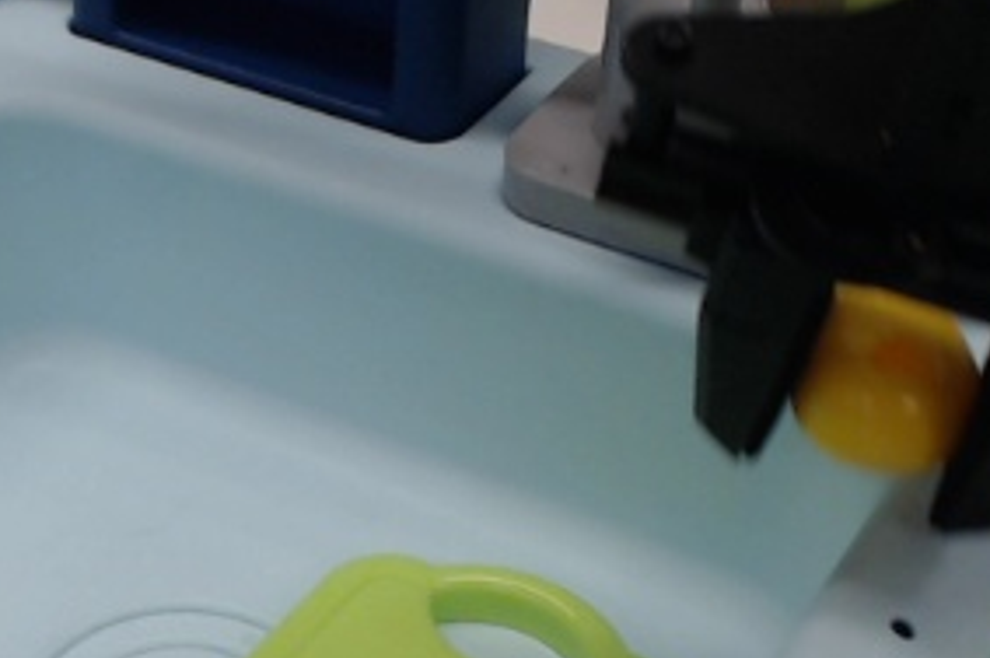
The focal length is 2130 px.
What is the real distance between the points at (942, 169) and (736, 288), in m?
0.036
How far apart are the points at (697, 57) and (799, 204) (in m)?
0.025
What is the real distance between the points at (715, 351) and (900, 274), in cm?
2.8
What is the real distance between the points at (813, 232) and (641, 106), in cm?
2.9
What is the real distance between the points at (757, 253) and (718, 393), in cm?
3.3
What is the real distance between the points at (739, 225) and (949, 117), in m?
0.035
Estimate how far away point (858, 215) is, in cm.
29.6
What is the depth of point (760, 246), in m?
0.292
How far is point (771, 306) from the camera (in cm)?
30.0
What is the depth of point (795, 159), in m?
0.292
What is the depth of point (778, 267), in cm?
29.3
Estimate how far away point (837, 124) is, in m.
0.281
